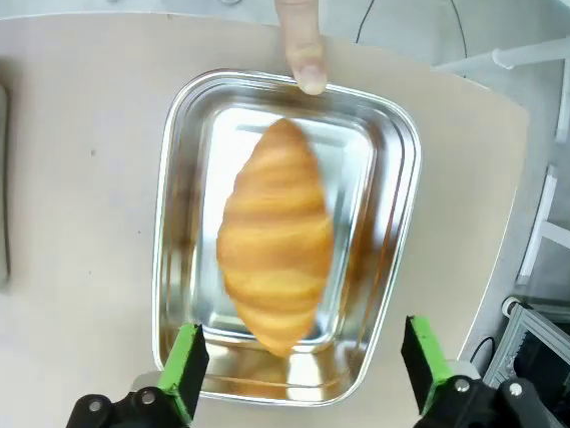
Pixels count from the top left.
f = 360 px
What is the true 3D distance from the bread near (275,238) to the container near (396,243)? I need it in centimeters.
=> 6.2
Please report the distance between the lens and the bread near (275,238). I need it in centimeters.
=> 18.3
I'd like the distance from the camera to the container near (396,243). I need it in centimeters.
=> 18.1
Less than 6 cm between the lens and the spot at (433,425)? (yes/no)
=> No
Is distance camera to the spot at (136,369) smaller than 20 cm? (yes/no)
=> No
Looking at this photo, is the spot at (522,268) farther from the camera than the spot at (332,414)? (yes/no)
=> Yes
